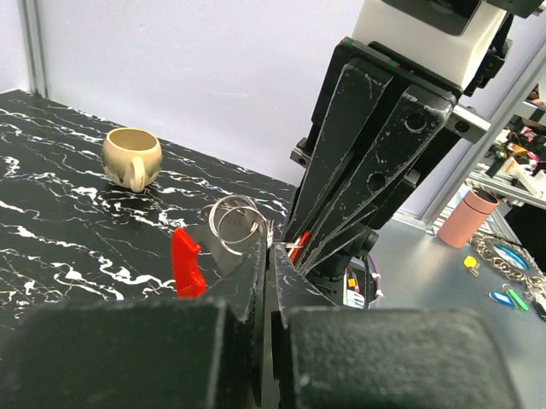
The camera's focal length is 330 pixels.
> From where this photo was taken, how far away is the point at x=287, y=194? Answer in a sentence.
It's 75.0 cm away.
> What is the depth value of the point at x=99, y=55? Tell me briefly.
Somewhere near 76.1 cm.
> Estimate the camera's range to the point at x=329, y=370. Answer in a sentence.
I'd estimate 3.1 cm.
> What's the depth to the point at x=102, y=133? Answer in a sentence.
I'd estimate 73.7 cm.
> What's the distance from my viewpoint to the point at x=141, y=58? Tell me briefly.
74.5 cm, roughly.
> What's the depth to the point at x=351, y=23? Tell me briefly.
About 63.3 cm from the camera.
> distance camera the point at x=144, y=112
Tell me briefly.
About 81.4 cm from the camera.
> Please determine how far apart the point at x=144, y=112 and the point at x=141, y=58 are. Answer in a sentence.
It's about 12.6 cm.
